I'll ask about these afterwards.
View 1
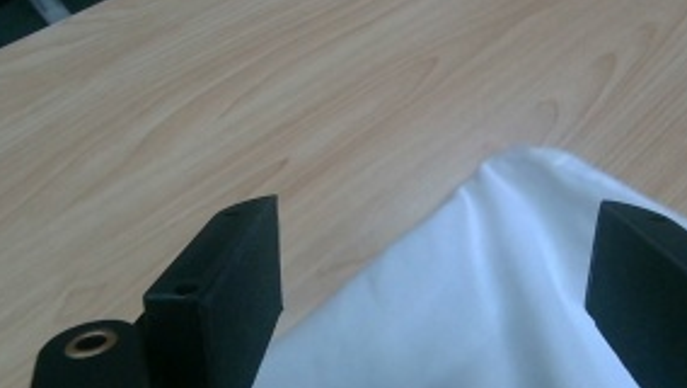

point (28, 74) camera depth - 31 centimetres.
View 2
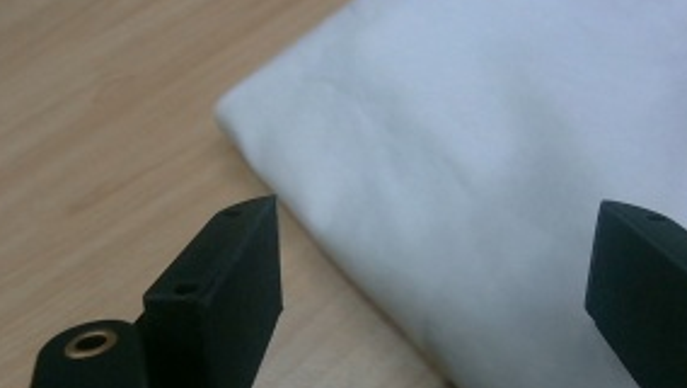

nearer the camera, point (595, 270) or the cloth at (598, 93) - Point (595, 270).
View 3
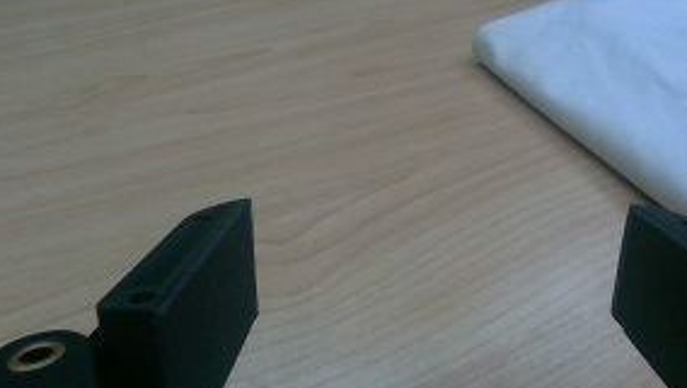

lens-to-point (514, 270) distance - 18 centimetres.
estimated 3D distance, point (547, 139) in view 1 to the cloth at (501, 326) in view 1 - 11 centimetres.
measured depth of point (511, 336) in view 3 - 16 centimetres.
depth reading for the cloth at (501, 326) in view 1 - 16 centimetres.
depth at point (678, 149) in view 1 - 22 centimetres.
